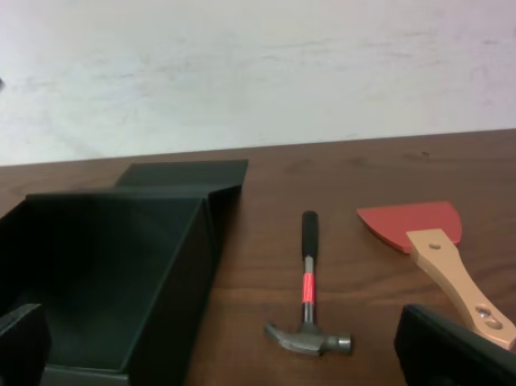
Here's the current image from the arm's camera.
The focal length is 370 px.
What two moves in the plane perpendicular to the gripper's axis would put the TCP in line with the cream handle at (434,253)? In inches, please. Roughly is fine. 7in right / 4in down.
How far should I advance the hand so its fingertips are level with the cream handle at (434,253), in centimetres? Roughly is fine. About 20cm.
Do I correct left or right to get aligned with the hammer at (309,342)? Right.
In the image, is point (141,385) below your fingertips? Yes.
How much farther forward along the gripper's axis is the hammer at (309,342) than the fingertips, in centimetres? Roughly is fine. About 13cm.
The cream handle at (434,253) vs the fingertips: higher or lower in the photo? Higher.
